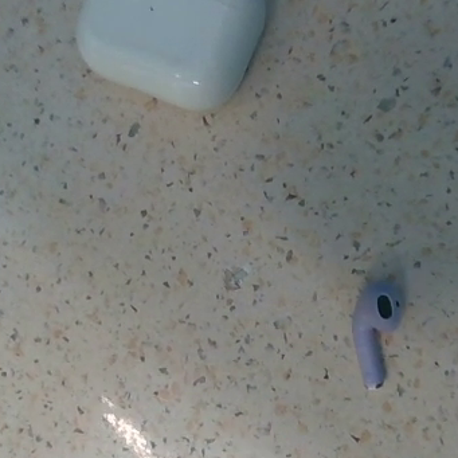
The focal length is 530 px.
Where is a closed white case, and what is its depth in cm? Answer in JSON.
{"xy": [173, 27], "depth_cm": 15.7}
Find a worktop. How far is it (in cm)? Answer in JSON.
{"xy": [15, 309], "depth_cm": 20.0}
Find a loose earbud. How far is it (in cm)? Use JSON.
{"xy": [375, 333], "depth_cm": 15.8}
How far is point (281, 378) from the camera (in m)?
0.171
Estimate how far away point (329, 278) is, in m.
0.165
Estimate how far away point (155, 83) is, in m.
0.165
